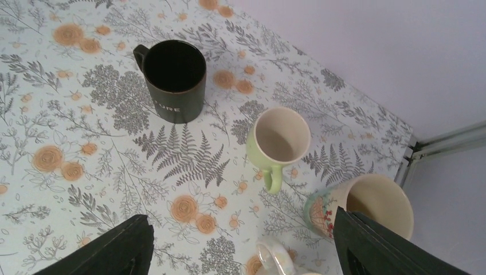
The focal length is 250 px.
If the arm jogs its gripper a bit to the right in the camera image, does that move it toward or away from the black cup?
away from
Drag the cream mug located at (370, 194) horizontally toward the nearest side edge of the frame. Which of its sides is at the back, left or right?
left
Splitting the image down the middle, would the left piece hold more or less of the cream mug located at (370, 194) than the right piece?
less
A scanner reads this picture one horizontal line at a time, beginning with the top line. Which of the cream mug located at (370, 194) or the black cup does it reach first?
the black cup
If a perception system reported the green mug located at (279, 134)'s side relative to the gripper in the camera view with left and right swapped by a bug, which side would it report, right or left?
left
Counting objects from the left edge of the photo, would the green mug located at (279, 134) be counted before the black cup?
no
